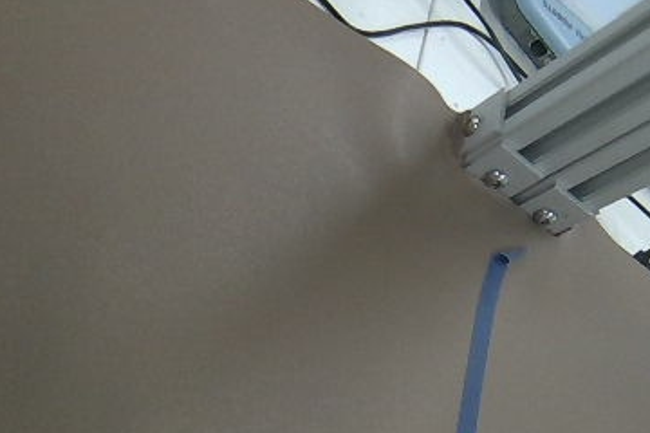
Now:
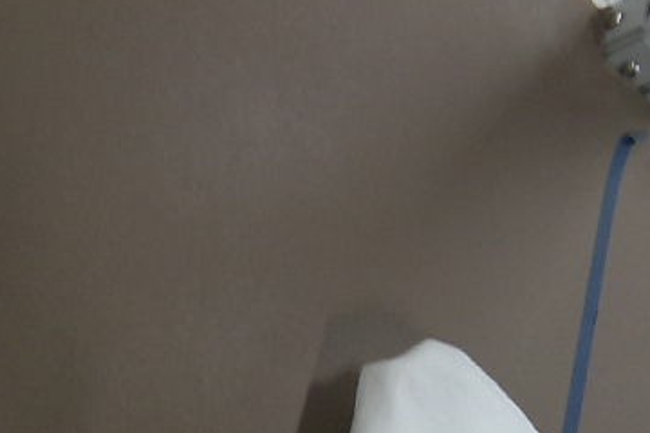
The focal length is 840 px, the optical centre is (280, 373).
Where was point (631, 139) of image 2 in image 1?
[504, 258]
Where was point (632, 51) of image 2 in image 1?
[493, 159]
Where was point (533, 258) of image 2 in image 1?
[377, 410]
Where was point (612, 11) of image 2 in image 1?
[470, 115]
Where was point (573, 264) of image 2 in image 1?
[434, 410]
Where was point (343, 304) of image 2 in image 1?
out of view
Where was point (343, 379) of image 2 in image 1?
out of view
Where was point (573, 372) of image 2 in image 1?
out of view
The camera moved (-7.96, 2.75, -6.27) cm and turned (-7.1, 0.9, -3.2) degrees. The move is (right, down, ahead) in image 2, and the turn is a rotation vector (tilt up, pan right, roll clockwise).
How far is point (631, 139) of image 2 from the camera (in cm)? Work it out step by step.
In image 1: (504, 258)
Lens distortion: small
With the camera's turn undone = (504, 258) rotated by (7.1, -0.9, 3.2) degrees = (504, 163)
Disparity in x = 504 - 631 = -127 px
Pixels from centre = 504 - 280 = 224 px
Depth = (focal length · move right - pixels from centre · move ahead) / disparity = (840 · (-7.96) - 224 · (-6.27)) / (-127) = (-6686.4 - (-1404.48)) / (-127) = -5281.92 / (-127) = 41.6 cm
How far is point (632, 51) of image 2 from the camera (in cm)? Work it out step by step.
In image 1: (493, 159)
Lens distortion: small
With the camera's turn undone = (493, 159) rotated by (7.1, -0.9, 3.2) degrees = (502, 58)
Disparity in x = 502 - 632 = -130 px
Pixels from centre = 502 - 280 = 222 px
Depth = (focal length · move right - pixels from centre · move ahead) / disparity = (840 · (-7.96) - 222 · (-6.27)) / (-130) = (-6686.4 - (-1391.94)) / (-130) = -5294.46 / (-130) = 40.7 cm
